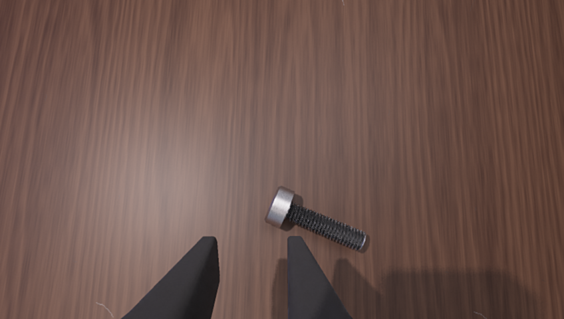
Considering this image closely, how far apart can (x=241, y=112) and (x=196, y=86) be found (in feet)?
0.091

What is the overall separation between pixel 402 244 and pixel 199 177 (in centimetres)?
10.7

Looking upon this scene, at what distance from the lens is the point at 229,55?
198 millimetres

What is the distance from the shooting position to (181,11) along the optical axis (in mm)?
202

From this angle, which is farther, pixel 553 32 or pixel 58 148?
pixel 553 32

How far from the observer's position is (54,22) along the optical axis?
198 millimetres

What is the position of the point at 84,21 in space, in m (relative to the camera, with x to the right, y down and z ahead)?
(-0.108, -0.076, 0.199)

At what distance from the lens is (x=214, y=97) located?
19.3 centimetres

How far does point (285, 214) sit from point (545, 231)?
0.135 metres

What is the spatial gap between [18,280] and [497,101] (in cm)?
25.9

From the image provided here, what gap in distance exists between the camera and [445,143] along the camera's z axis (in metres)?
0.193

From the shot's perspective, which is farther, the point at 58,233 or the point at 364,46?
the point at 364,46

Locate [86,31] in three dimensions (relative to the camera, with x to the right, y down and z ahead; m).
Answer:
(-0.107, -0.070, 0.197)

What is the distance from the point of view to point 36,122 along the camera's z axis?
186mm

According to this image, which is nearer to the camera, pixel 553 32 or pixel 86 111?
pixel 86 111

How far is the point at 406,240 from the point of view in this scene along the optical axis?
18.2 centimetres

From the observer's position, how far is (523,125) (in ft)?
0.646
